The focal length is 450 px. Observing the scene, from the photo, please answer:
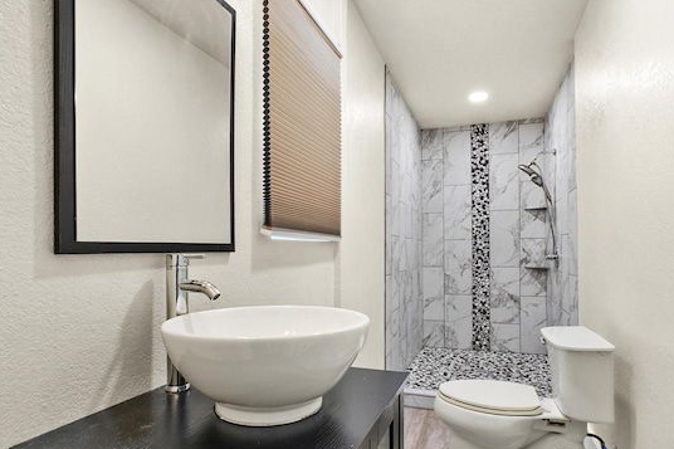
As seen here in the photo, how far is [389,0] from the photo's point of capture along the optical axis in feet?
8.03

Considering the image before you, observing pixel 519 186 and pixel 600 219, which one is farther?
pixel 519 186

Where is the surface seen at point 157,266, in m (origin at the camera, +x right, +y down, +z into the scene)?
(-0.42, 0.10, 1.05)

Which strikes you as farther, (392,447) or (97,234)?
(392,447)

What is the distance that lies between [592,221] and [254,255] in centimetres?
191

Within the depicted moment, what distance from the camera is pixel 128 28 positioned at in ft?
3.30

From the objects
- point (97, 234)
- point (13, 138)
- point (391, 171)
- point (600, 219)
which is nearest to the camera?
point (13, 138)

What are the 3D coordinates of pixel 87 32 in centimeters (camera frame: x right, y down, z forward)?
(-49, -38, 89)

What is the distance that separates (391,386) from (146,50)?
0.98 metres

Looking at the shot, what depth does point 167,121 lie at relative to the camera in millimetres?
1100

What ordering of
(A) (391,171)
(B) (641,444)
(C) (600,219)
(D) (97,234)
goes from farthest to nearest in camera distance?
(A) (391,171)
(C) (600,219)
(B) (641,444)
(D) (97,234)

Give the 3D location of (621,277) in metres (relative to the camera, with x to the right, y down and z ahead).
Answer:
(1.22, 0.23, 1.93)

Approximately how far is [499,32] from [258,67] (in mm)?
1921

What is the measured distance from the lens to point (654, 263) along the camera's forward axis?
1564mm

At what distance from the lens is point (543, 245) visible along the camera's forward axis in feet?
14.7

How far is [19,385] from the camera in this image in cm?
74

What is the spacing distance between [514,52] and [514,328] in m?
2.75

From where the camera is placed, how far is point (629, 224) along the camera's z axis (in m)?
1.83

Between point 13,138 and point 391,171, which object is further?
point 391,171

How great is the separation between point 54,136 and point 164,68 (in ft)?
1.20

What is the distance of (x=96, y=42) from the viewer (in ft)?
2.99

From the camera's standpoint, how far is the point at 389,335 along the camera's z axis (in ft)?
10.2

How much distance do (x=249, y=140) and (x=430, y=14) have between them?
5.50ft
